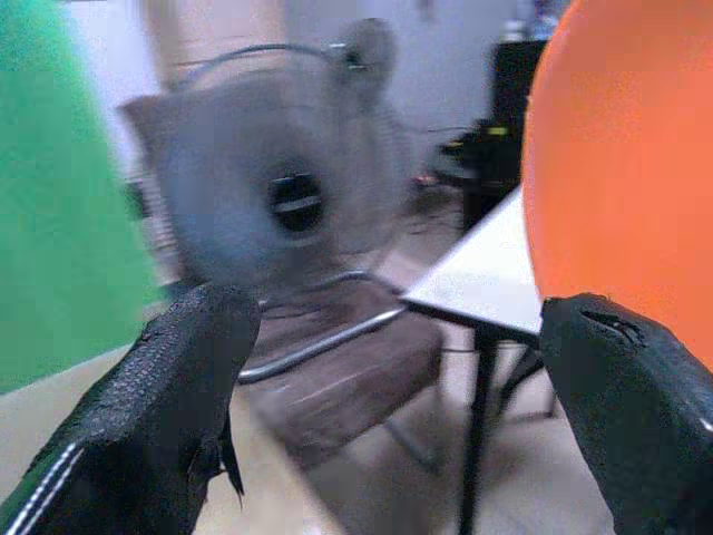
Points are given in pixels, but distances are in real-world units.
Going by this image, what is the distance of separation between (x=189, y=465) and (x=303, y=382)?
760 millimetres

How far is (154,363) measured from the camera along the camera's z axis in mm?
66

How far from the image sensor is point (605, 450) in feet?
0.253

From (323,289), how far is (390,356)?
8.74 inches

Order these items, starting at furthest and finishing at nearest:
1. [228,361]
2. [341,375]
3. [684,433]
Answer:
[341,375] > [228,361] > [684,433]

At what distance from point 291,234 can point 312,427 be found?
0.328 m

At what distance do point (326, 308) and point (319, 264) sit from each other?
8.8 centimetres

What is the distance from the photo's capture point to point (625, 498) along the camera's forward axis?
0.071 metres

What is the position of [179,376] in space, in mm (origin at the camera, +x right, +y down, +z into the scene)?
(-27, 16, 67)

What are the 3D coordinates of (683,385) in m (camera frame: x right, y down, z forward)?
(0.044, 0.016, 0.063)

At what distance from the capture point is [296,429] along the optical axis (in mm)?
760

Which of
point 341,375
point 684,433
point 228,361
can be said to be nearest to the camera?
point 684,433

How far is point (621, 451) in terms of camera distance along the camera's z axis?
0.073m

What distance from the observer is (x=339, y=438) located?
0.792 meters

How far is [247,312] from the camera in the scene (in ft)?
0.324

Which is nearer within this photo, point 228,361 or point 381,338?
point 228,361

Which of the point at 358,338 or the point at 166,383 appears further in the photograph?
the point at 358,338

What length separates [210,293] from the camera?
0.086 m

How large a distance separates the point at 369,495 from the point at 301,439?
304mm

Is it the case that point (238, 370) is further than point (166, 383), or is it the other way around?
point (238, 370)

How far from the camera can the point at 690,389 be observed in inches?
2.44

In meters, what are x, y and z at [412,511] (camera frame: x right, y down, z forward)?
(0.098, 0.491, 0.916)
